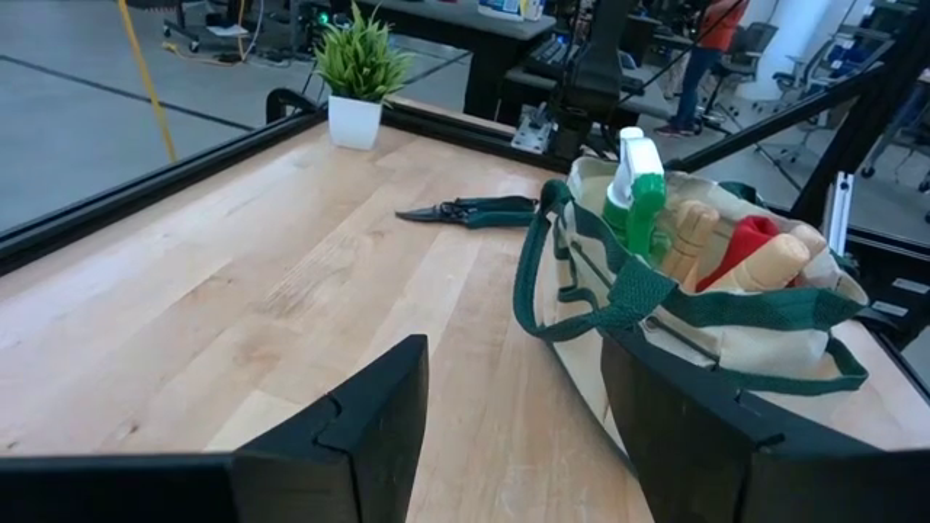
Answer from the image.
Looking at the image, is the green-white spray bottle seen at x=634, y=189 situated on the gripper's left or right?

right

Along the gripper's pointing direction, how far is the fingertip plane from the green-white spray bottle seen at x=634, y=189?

roughly 0.128 m

